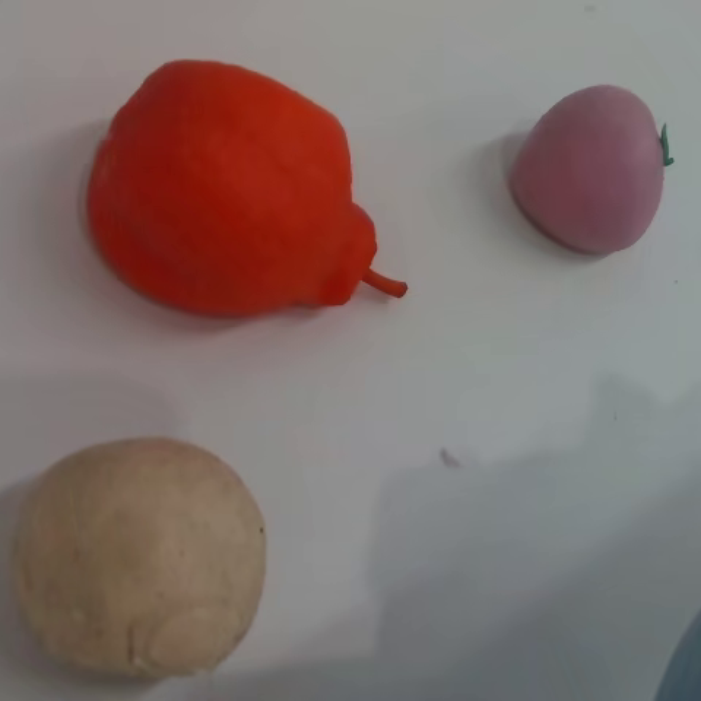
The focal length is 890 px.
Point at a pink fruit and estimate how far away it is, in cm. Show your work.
Location: (590, 167)
Endpoints: (554, 239), (636, 96)
Apparent size = sqrt((636 - 554)^2 + (239 - 96)^2) = 165 px
Actual size: about 6.0 cm
Depth = focal length * actual size / apparent size = 890 * 6.0 / 165 = 32.4 cm
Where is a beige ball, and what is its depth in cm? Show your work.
Location: (139, 555)
Endpoints: (10, 559), (265, 559)
Apparent size = 265 - 10 = 255 px
Actual size: about 5.9 cm
Depth = focal length * actual size / apparent size = 890 * 5.9 / 255 = 20.6 cm
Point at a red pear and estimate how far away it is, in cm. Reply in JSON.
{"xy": [227, 192], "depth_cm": 24.1}
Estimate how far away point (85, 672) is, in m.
0.227
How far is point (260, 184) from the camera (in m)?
0.245
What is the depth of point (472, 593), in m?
0.276
